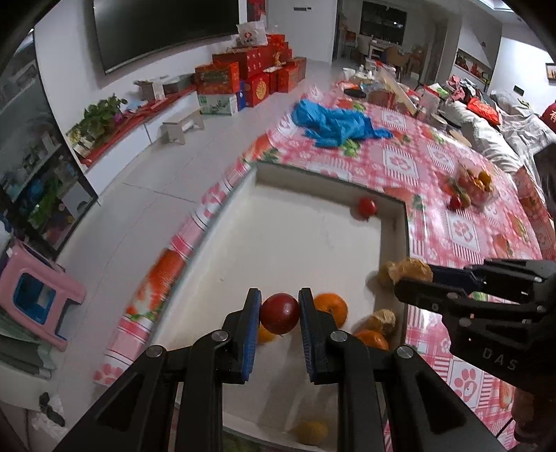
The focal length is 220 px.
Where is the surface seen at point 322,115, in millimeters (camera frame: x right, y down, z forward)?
(94, -238, 415)

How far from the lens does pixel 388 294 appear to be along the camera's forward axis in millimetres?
206

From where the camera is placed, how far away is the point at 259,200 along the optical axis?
28.4 cm

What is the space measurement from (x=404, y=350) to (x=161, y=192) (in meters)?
1.27

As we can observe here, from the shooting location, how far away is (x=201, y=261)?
21.0 centimetres

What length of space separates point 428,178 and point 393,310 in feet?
0.96

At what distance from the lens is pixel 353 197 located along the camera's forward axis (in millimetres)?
273

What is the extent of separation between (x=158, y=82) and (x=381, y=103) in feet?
5.15

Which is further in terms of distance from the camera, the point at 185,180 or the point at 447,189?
the point at 185,180

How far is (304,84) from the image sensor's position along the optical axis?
229.4cm

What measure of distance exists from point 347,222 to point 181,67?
2.16 meters

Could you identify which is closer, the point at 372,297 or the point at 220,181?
the point at 372,297

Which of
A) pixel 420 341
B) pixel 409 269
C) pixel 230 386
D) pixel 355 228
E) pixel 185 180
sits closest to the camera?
pixel 409 269

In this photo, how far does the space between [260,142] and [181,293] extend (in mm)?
253

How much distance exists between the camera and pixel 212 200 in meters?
0.25

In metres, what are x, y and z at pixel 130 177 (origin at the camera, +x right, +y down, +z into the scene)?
(-0.979, -0.336, 1.183)

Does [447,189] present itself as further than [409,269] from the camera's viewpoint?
Yes

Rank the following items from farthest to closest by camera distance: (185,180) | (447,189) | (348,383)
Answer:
(185,180) → (447,189) → (348,383)

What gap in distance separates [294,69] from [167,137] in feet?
5.22

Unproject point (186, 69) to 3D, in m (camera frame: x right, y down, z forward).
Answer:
(-0.875, -1.516, 1.560)

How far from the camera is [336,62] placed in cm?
354.8

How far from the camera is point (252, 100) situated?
172.7cm

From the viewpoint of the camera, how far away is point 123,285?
76.9cm
